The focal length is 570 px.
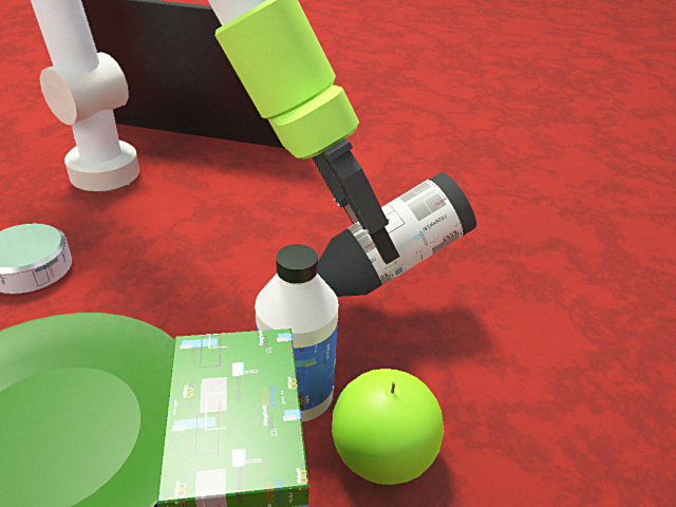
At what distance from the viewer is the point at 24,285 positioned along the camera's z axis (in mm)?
577

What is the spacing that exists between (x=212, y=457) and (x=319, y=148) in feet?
0.820

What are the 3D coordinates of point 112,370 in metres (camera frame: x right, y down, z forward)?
(-0.200, 0.103, 0.507)

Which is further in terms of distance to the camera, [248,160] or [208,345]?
[248,160]

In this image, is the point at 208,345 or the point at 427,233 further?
the point at 427,233

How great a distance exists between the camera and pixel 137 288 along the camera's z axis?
1.970ft

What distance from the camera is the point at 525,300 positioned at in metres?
0.613

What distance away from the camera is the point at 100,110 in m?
0.702

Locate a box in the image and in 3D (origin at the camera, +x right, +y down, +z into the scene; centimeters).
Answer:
(233, 424), at (-5.0, 8.3, 27.7)

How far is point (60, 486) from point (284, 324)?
0.204m

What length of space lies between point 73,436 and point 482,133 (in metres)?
0.740

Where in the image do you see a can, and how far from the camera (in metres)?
(32, 258), 0.578 metres

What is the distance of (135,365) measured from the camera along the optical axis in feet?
1.661

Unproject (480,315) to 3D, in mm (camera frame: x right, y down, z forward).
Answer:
(147, 64, 591)

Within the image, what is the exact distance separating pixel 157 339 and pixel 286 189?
316 mm

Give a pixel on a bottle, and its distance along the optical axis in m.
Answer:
[307, 321], 0.415 m

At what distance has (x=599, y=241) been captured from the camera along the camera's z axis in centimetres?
70.6

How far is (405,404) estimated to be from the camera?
0.404 meters

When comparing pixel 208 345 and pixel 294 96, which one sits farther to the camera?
pixel 294 96

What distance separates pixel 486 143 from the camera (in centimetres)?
90.9
